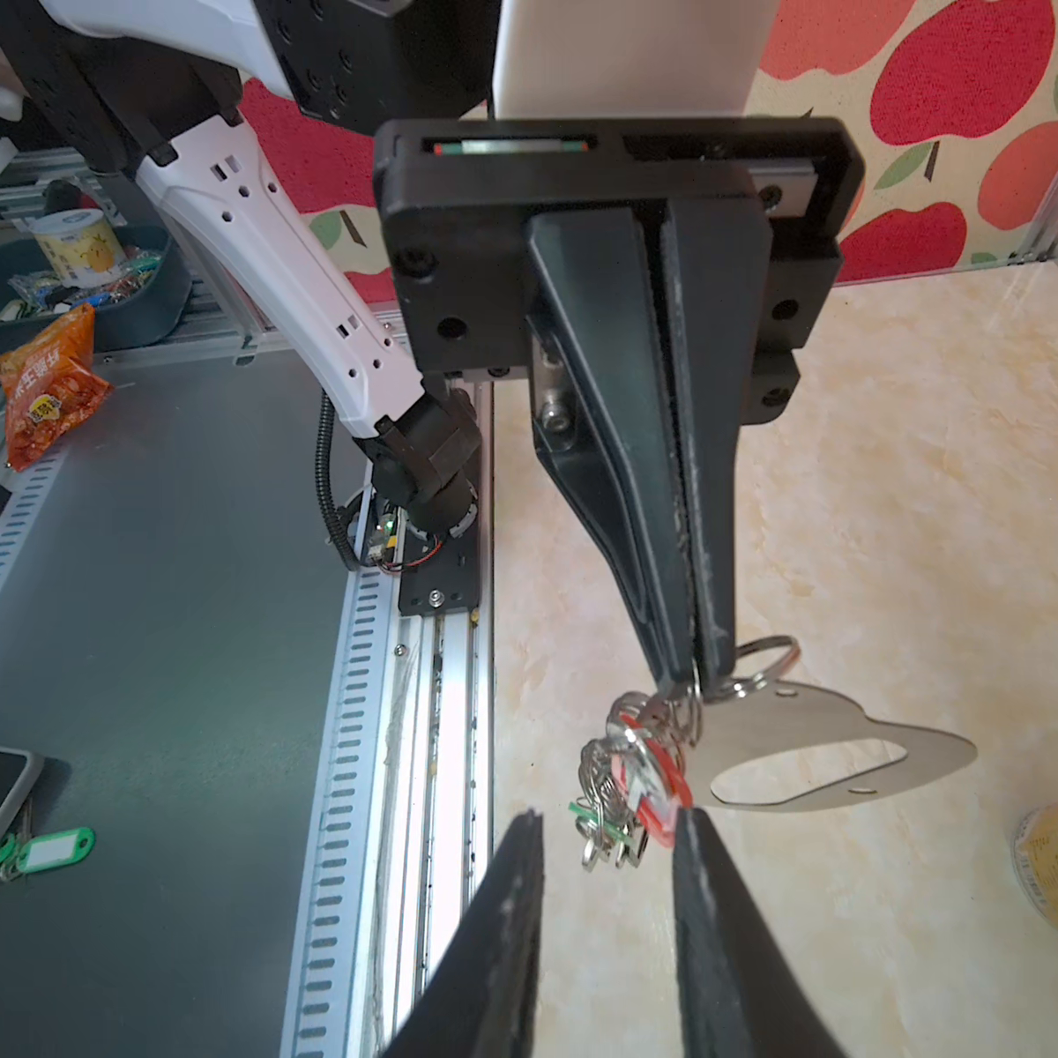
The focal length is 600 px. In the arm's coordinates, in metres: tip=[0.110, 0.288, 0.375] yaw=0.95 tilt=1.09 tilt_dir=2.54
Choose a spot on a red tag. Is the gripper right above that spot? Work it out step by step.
Red tag: at (659, 797)
Where the gripper would land: (621, 932)
Error right in the picture: about 0.010 m
Error up in the picture: about 0.010 m
Picture right, in the arm's axes = (cos(yaw), sin(yaw)) = (cos(0.95), sin(0.95)) = (0.582, 0.813)
Picture up, in the arm's axes = (-sin(yaw), cos(yaw)) = (-0.813, 0.582)
Move = error right * picture right + error up * picture up = 0.010 * (0.582, 0.813) + 0.010 * (-0.813, 0.582) = (-0.002, 0.014) m
New position = tip + move = (0.110, 0.288) + (-0.002, 0.014) = (0.108, 0.302) m
Length of the move = sqrt((-0.002)^2 + 0.014^2) = 0.014 m
Lined up (within 0.02 m)? 0.014 < 0.02, so yes
